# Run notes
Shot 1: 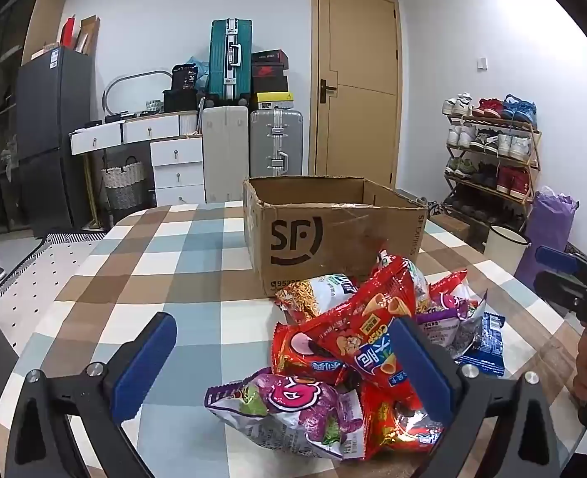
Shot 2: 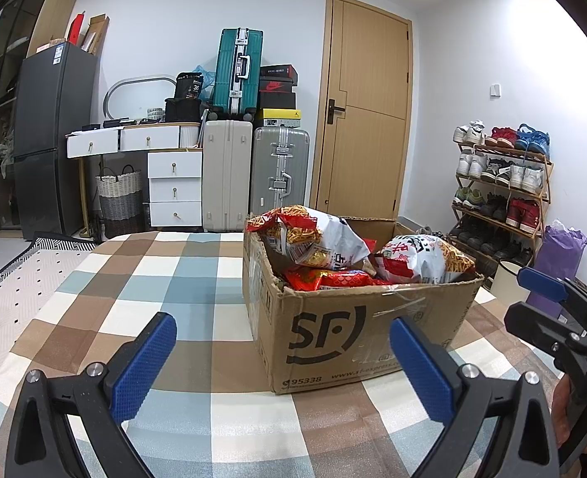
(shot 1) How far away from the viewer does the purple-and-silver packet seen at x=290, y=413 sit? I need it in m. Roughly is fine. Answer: Approximately 0.14 meters
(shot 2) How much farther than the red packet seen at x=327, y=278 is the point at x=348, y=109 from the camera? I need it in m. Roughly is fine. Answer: Approximately 2.67 meters
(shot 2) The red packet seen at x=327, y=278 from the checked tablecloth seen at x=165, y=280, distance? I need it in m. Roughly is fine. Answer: Approximately 0.31 meters
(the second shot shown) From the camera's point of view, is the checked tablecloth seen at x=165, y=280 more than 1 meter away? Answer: No
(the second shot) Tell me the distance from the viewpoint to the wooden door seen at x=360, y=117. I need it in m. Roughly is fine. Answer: Approximately 3.00 meters
